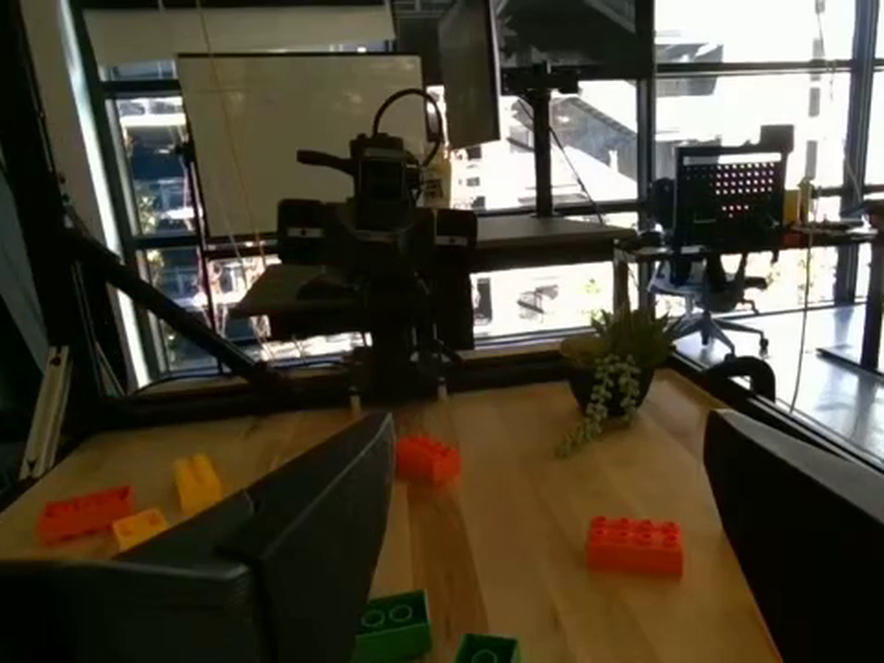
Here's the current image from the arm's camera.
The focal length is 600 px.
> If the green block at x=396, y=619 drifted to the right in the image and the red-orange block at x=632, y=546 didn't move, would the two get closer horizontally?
Yes.
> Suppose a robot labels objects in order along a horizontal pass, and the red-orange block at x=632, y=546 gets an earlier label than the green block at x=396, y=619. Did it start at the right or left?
Right.
